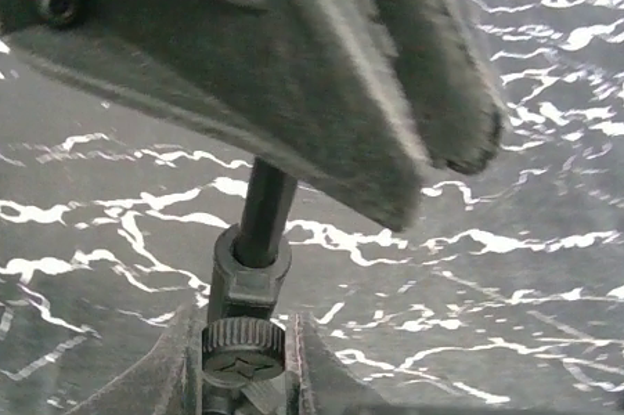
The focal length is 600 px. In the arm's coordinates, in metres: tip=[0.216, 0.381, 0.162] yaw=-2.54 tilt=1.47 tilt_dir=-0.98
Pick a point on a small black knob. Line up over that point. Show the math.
Small black knob: pixel (242, 340)
Going straight down, the gripper lands at: (250, 322)
Error right in the picture ≈ -0.003 m
Error up in the picture ≈ -0.008 m
Picture right, in the arm's axes = (cos(yaw), sin(yaw)) = (cos(-2.54), sin(-2.54)) = (-0.824, -0.566)
Picture up, in the arm's axes = (-sin(yaw), cos(yaw)) = (0.566, -0.824)
Move = error right · picture right + error up · picture up = -0.003 · (-0.824, -0.566) + (-0.008) · (0.566, -0.824) = (-0.002, 0.008) m
Target = tip + move = (0.216, 0.381) + (-0.002, 0.008) = (0.214, 0.389) m
Distance to move = √((-0.002)² + 0.008²) = 0.008 m
Already lined up (within 0.02 m)? 0.008 < 0.02, so yes
